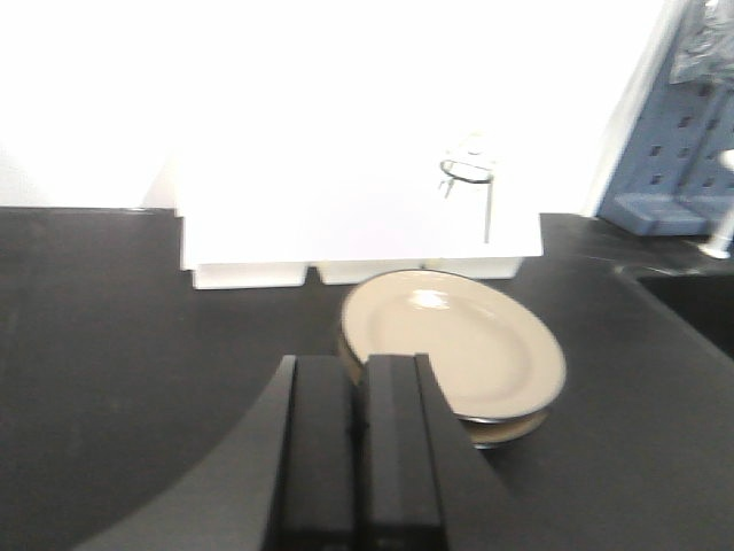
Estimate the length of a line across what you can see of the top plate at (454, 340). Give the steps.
True size ~ 22.0 cm
Edge pixels: (357, 287), (556, 396)
Apparent size = sqrt((556 - 357)**2 + (396 - 287)**2) = 227 px
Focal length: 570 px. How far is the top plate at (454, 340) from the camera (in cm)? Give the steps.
Depth = focal length * true size / apparent size = 570 * 22.0 / 227 = 55.2 cm
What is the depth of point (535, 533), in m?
0.074
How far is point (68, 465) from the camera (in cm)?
44.9
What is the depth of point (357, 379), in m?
0.492
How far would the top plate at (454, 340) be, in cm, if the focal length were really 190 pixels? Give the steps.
Depth = focal length * true size / apparent size = 190 * 22.0 / 227 = 18.4 cm
